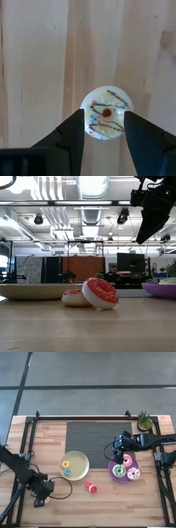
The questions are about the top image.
Prompt: the depth at the spot at pixel (73, 53)?
A. 3.6 cm
B. 14.4 cm
C. 29.0 cm
D. 7.2 cm
Response: B. 14.4 cm

Prompt: In this picture, how far from the camera is the spot at pixel (114, 80)?
A. 16.2 cm
B. 9.7 cm
Response: A. 16.2 cm

Prompt: Tell me how far into the scene the spot at pixel (137, 63) sits, measured from the camera.
A. 16.6 cm
B. 25.0 cm
C. 11.0 cm
Response: A. 16.6 cm

Prompt: camera to the spot at pixel (41, 41) distance pls
A. 22.8 cm
B. 13.4 cm
C. 7.9 cm
Response: B. 13.4 cm

Prompt: The spot at pixel (27, 145) closer than 25 cm to the lens?
A. Yes
B. No
Response: A. Yes

Prompt: Could you check if the spot at pixel (68, 51) is closer to the camera than 30 cm?
A. No
B. Yes
Response: B. Yes

Prompt: what's the real distance the spot at pixel (27, 145) to the spot at pixel (73, 53)
A. 9.6 cm
B. 14.1 cm
C. 4.4 cm
D. 6.5 cm
Response: A. 9.6 cm

